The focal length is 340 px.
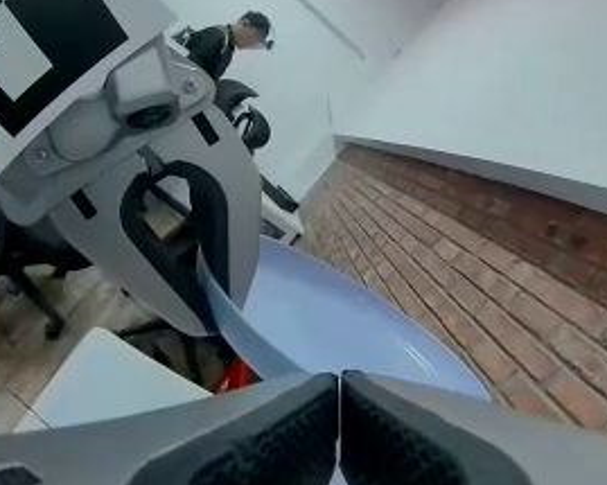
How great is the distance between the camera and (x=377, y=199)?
1638 millimetres

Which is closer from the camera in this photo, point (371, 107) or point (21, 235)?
point (21, 235)

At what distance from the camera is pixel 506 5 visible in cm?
129.3

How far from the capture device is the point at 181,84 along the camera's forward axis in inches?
5.24

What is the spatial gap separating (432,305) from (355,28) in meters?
2.91

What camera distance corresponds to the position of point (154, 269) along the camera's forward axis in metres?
0.16

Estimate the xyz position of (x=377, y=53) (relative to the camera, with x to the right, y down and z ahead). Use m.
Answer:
(0.697, -1.814, 2.901)

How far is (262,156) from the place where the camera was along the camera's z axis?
306.2 cm

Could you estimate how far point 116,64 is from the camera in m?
0.10

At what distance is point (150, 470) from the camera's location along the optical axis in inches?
2.26

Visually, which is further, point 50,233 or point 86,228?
point 50,233

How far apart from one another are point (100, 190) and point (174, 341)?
187.0 centimetres

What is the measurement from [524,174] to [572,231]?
0.550 feet

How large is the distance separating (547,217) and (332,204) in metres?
1.54

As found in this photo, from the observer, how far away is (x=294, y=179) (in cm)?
304.9

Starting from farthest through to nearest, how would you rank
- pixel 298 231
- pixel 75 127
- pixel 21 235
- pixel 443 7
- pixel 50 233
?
pixel 443 7 → pixel 298 231 → pixel 50 233 → pixel 21 235 → pixel 75 127

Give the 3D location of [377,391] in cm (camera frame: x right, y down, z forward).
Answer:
(2.1, 4.5, 9.8)

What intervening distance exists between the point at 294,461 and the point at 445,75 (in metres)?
1.76

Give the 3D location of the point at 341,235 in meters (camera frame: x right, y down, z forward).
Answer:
(0.194, -0.033, 1.724)

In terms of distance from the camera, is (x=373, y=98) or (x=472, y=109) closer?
(x=472, y=109)

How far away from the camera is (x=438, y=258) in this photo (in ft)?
3.22

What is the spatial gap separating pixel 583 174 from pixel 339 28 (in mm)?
2977

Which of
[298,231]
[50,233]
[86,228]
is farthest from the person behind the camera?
[298,231]
